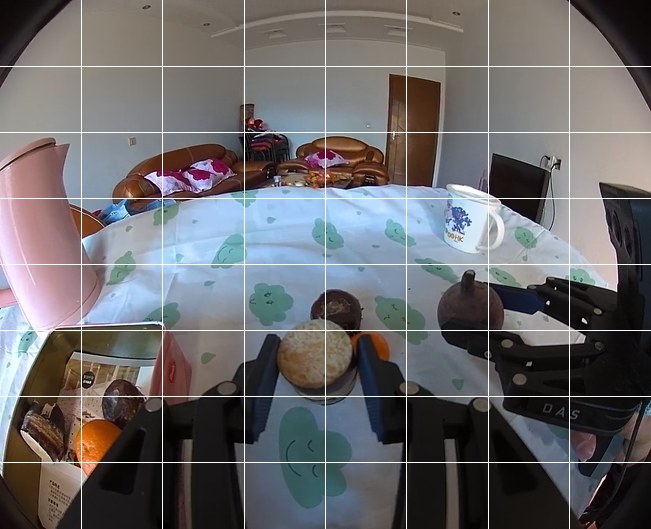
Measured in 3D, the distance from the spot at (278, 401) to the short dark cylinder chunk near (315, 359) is 7.6 cm.
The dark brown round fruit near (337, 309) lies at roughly 20.3 cm from the camera.
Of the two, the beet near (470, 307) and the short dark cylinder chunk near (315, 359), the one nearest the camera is the short dark cylinder chunk.
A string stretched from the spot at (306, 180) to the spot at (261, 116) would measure 276.1 cm.
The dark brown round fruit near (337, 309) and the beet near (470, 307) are 10.5 cm apart.
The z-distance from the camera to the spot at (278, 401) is 15.4 cm.
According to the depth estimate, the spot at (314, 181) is 196.0 cm from the camera.
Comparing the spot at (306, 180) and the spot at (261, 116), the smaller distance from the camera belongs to the spot at (306, 180).
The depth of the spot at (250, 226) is 35.3 cm.
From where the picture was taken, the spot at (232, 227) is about 34.4 cm away.
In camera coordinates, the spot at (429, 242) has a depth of 37.8 cm.
